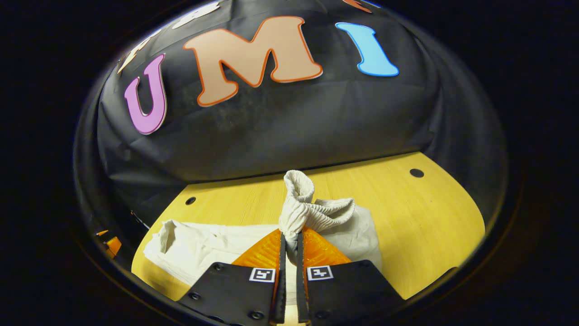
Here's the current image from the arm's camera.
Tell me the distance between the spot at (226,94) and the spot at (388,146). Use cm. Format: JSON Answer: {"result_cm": 70}
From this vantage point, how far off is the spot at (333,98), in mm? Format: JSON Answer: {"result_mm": 419}
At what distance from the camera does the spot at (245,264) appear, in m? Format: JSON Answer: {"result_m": 0.07}
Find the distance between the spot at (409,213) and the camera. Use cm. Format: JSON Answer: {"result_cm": 34}
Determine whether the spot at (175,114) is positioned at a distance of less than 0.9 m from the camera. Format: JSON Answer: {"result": true}
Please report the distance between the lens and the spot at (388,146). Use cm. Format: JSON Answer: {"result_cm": 55}
